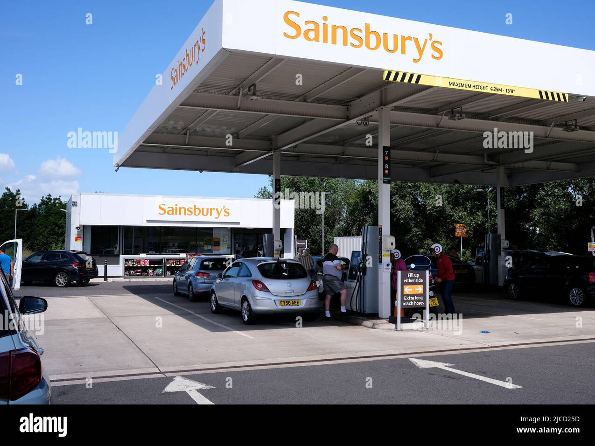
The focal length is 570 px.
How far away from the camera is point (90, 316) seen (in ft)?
48.8

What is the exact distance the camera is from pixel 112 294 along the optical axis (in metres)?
21.7

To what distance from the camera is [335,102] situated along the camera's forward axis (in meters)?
14.9

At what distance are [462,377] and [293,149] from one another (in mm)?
13480

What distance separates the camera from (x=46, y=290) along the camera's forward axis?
2318cm

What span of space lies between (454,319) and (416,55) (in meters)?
6.28

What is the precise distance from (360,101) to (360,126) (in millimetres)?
2561

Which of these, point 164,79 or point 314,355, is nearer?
point 314,355

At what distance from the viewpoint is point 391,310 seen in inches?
544

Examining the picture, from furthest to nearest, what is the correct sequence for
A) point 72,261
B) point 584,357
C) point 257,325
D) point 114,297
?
point 72,261 > point 114,297 > point 257,325 > point 584,357

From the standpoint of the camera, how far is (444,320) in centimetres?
1361

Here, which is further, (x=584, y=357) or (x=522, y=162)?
(x=522, y=162)

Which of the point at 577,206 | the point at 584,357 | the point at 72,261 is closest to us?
the point at 584,357

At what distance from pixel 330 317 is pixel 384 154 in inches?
167

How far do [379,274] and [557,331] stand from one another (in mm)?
3985

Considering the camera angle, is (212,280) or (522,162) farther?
(522,162)

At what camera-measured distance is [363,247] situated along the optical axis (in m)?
13.9

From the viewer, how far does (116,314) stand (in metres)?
15.3

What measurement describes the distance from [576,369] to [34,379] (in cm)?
756

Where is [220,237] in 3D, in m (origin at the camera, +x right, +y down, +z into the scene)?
(-4.70, 0.86, 34.46)

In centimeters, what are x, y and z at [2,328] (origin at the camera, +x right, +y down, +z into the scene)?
(-180, 64, 347)

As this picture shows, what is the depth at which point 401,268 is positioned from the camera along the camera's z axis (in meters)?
13.1

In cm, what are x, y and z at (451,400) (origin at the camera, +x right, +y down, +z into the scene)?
(177, 204, 655)
